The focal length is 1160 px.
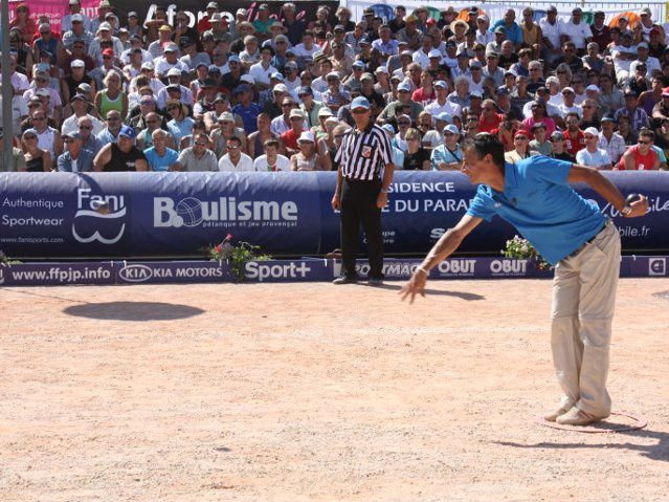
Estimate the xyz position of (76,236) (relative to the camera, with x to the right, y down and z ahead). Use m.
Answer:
(-3.21, -0.18, 14.50)

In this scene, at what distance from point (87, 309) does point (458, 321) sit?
387cm

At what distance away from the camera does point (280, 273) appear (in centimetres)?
1445

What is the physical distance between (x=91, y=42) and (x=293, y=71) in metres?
3.60

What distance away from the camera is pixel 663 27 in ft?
79.9

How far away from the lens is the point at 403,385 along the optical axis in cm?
869

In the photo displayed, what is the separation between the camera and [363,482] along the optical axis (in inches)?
245

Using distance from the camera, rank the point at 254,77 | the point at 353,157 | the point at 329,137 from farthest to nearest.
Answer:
the point at 254,77 > the point at 329,137 > the point at 353,157

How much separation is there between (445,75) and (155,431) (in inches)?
542

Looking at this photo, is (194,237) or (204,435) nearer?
(204,435)

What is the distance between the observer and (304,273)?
14.5 m

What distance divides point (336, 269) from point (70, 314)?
12.5 feet

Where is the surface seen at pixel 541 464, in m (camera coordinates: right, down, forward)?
(1.17, 1.21, 6.57)

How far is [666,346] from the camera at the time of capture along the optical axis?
1017cm

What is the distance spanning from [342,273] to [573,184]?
3.13 m

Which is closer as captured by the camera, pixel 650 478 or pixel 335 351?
pixel 650 478

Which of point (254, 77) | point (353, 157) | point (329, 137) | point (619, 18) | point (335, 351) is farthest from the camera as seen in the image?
point (619, 18)

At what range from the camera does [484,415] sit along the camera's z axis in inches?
304

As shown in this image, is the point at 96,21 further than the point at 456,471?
Yes

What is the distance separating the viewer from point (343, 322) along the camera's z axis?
1141 cm

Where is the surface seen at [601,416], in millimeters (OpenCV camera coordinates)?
(1706, 1057, 7449)

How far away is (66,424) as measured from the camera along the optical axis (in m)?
7.46

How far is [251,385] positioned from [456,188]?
6954 millimetres
